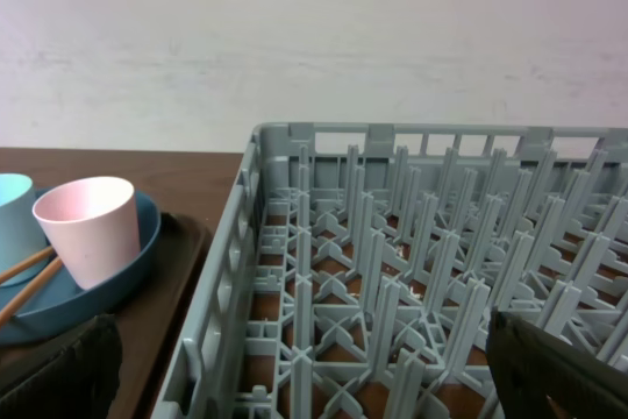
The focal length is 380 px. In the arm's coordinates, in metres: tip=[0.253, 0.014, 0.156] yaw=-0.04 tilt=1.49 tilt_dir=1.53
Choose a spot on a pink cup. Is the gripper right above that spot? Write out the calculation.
Pink cup: pixel (91, 251)
Spot straight below the gripper: below the image
Gap right in the image ~ -0.165 m
Gap up in the image ~ 0.177 m
Image right, in the arm's axes = (cos(yaw), sin(yaw)) = (cos(-0.04), sin(-0.04)) = (0.999, -0.040)
Image up, in the arm's axes = (-sin(yaw), cos(yaw)) = (0.040, 0.999)
Move = gap right * image right + gap up * image up = -0.165 * (0.999, -0.040) + 0.177 * (0.040, 0.999) = (-0.158, 0.183) m
Goal = tip + move = (0.253, 0.014) + (-0.158, 0.183) = (0.095, 0.197) m
Distance to move = sqrt((-0.158)**2 + 0.183**2) = 0.242 m
Lined up (within 0.02 m)? 0.242 >= 0.02, so no
